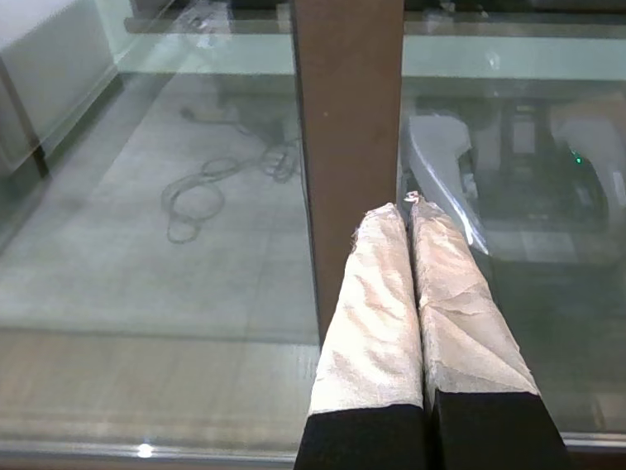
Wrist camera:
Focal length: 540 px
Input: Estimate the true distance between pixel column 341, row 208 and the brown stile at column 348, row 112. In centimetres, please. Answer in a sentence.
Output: Measured in 3D, the distance from pixel column 341, row 208 to the brown stile at column 348, row 112 is 7.3 centimetres.
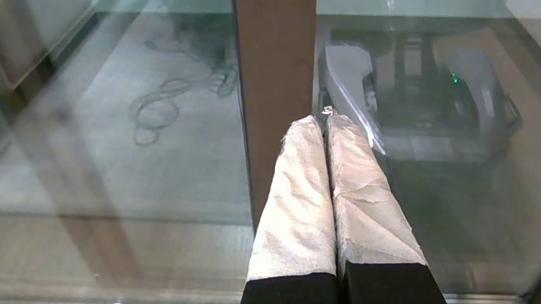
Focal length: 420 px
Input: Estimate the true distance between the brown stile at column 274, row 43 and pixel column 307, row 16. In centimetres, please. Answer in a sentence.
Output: Measured in 3D, the distance from the brown stile at column 274, row 43 to pixel column 307, row 16 is 3.2 centimetres.
